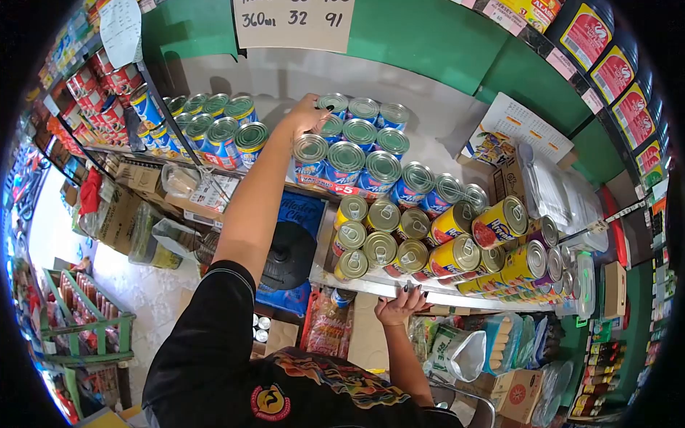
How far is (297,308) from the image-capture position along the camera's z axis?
1061 millimetres

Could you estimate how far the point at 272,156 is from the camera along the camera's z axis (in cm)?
33.6

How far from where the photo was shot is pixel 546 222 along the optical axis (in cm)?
31.4

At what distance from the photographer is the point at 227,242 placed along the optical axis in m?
0.272

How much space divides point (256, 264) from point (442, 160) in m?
0.555

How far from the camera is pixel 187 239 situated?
1.275 metres

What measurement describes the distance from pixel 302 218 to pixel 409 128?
2.436ft

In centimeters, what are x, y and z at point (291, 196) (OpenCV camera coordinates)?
(-27.6, -9.5, 117.5)

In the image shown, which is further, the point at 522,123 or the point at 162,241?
the point at 162,241

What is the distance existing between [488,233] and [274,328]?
45.69 inches

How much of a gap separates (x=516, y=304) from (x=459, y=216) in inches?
15.96

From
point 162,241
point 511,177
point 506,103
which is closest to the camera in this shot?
point 506,103

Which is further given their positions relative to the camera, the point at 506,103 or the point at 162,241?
the point at 162,241

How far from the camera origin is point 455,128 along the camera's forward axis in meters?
0.542

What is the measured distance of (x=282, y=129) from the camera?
36.3 centimetres

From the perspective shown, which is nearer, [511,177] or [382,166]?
[382,166]

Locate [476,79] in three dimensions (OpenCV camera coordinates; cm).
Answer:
(30.8, -31.4, 37.6)

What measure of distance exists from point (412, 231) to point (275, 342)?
105.1cm

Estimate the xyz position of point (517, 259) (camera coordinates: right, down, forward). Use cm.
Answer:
(31.3, 7.9, 30.1)

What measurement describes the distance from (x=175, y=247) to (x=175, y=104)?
931mm

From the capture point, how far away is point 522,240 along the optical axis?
0.361 metres

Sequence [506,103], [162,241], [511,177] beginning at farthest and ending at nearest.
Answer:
1. [162,241]
2. [511,177]
3. [506,103]

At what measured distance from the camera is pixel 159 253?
1.046 meters
